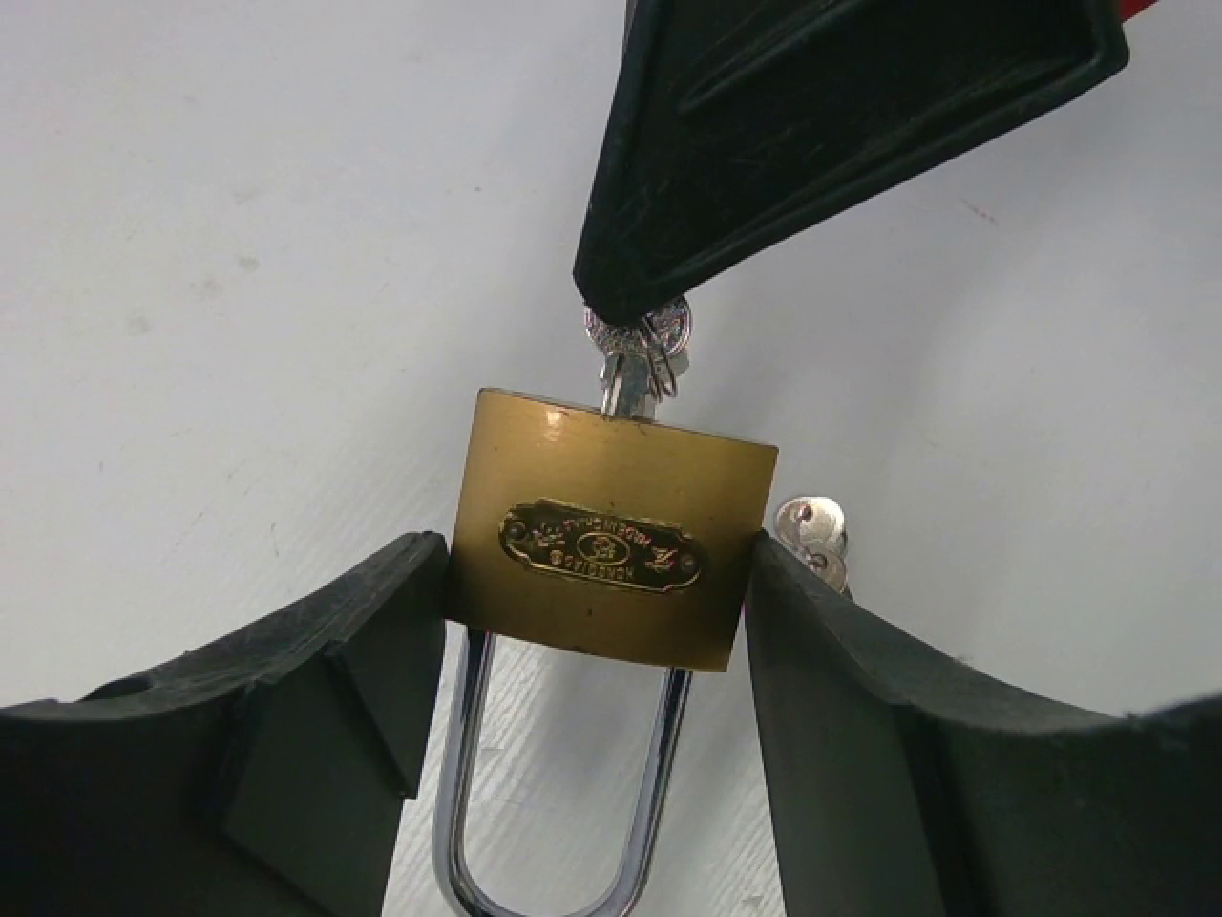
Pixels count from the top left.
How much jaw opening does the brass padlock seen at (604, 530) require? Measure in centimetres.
5.5 centimetres
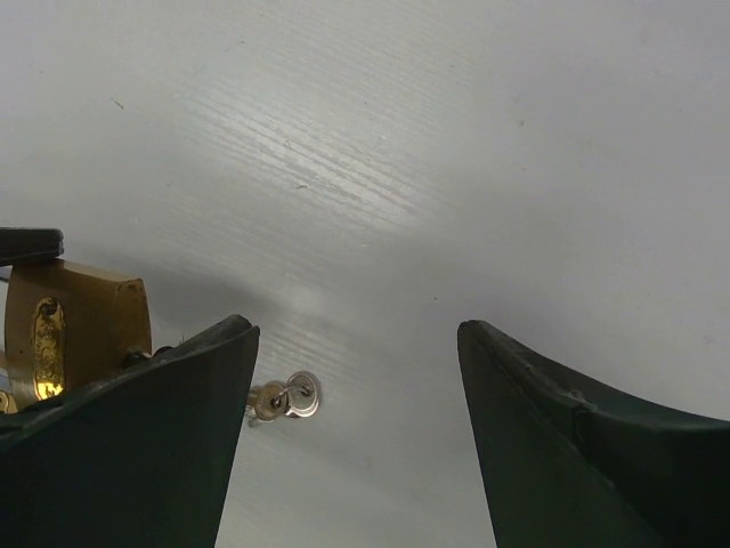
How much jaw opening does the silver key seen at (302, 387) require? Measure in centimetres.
1.7 centimetres
